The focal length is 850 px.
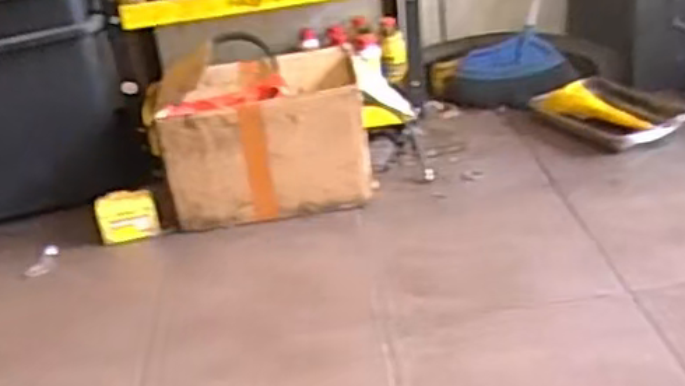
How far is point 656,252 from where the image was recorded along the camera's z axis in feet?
4.92

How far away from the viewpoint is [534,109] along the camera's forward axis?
205.5 cm

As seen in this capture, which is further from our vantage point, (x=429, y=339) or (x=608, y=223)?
(x=608, y=223)

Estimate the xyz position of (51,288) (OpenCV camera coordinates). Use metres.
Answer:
(-0.544, 0.178, 1.550)

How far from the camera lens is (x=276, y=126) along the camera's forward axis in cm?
166.3

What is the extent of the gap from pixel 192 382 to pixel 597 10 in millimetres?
1489

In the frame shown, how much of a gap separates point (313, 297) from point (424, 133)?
0.62 metres

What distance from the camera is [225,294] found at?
4.866ft

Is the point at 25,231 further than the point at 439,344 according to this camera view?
Yes

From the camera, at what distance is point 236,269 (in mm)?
1571

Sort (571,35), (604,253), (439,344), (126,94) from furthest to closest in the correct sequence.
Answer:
(571,35) → (126,94) → (604,253) → (439,344)

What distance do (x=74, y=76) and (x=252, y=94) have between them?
40.5 centimetres

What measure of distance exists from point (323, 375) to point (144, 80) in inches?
36.96

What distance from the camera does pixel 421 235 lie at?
1685 mm

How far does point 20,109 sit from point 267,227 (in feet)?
2.12

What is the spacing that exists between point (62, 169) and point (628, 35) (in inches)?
56.09

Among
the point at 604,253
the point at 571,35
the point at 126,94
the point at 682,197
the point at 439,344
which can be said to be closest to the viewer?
the point at 439,344

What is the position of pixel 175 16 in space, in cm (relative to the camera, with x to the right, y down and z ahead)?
(-36.4, -38.5, 185.1)

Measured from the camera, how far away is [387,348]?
1354 millimetres

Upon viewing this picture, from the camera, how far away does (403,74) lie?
2022 mm

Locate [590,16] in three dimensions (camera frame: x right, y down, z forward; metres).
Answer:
(0.625, -0.447, 2.258)

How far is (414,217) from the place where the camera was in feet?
5.72
